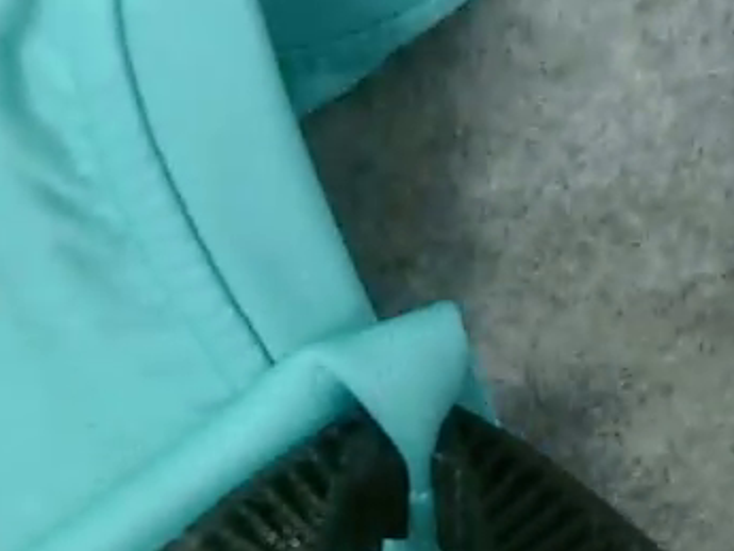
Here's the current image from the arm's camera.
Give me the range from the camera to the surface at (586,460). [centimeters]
14.0 centimeters
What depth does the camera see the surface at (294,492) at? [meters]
0.113 meters
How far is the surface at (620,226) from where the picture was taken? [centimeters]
13.8 centimeters
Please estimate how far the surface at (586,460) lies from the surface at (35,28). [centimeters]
9.9 centimeters
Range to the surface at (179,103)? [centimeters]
12.9 centimeters
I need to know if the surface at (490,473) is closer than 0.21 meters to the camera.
yes
